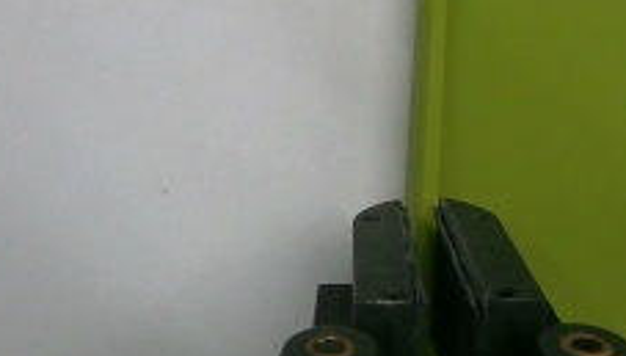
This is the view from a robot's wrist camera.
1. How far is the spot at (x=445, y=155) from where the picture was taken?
approximately 10.8 cm
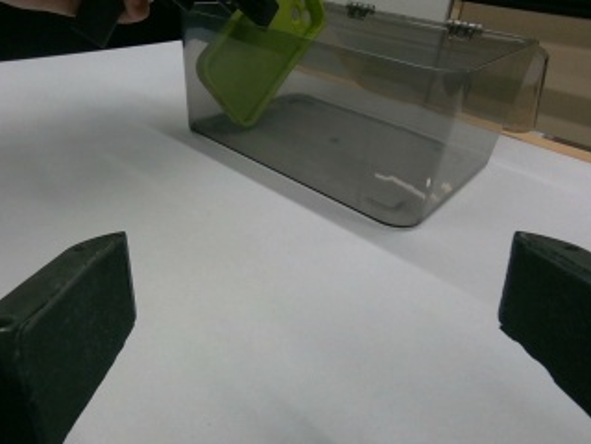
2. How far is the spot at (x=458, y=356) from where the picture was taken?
approximately 18.2 cm
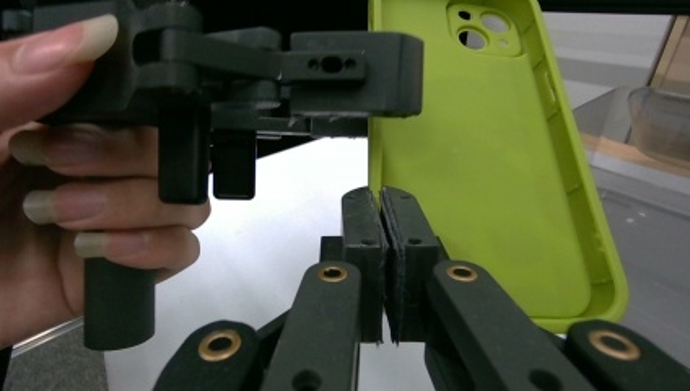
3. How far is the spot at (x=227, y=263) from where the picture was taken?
approximately 29.5 cm
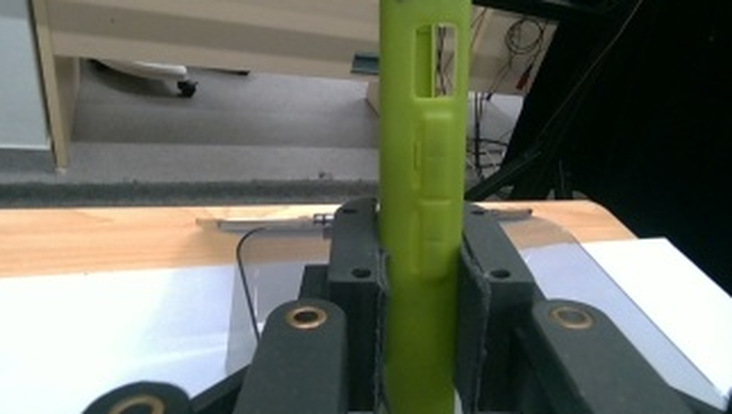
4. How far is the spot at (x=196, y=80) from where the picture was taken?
approximately 194.4 cm
